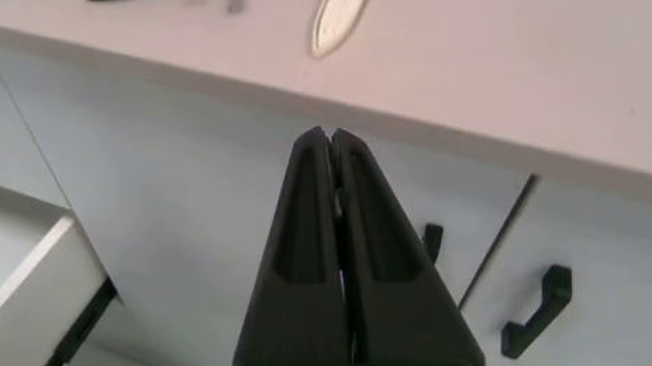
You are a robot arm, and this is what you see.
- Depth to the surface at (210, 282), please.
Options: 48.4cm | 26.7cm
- 48.4cm
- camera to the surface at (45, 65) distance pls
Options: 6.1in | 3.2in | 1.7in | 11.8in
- 11.8in
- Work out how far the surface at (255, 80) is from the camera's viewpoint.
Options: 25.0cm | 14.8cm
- 25.0cm
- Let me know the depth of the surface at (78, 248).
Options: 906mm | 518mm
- 518mm
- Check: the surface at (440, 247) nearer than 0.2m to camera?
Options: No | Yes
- No
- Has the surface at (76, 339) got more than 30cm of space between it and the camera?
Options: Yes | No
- Yes
